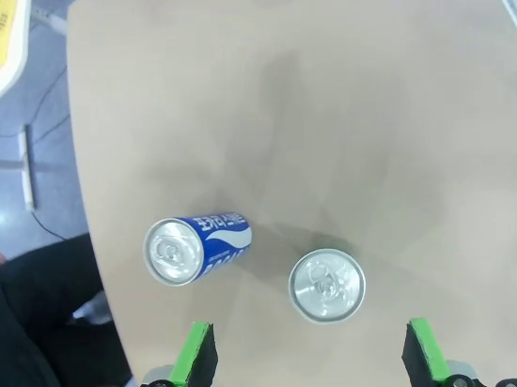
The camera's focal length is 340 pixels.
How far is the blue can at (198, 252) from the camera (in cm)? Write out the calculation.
Actual span ≈ 4.5 cm
Edges: (195, 217), (201, 275)
Span in pixels = sqrt((201 - 195)^2 + (275 - 217)^2) = 58 px
Distance = focal length * actual span / span in pixels = 340 * 4.5 / 58 = 26.4 cm
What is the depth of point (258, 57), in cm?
35.2
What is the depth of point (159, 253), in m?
0.254
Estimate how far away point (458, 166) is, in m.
0.322
